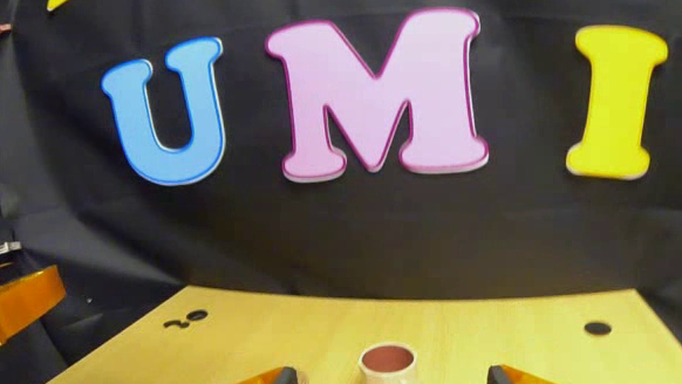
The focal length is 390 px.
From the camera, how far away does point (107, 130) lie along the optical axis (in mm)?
742

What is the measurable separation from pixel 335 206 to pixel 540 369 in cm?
47.5

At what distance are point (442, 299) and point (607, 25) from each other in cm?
67.8

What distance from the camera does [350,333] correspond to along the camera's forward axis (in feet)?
2.19

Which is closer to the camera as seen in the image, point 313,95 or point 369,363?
point 369,363

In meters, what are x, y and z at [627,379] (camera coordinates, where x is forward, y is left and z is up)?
(0.353, -0.395, -0.303)

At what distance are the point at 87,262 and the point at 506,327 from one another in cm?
105.3

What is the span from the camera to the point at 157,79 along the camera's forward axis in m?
0.68

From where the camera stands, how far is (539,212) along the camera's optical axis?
0.60 meters

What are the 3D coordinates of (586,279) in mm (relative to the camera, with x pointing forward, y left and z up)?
(614, -481, -196)

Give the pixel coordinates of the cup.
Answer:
[389, 377]

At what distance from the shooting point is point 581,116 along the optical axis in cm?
53.4

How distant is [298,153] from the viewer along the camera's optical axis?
2.203ft

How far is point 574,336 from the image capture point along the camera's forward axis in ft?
1.64

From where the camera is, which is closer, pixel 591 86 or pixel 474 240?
pixel 591 86

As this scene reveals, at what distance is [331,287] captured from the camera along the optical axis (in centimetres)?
78.9

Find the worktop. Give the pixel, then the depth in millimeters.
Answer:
(502, 334), 566 millimeters

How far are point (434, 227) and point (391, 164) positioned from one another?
0.15m
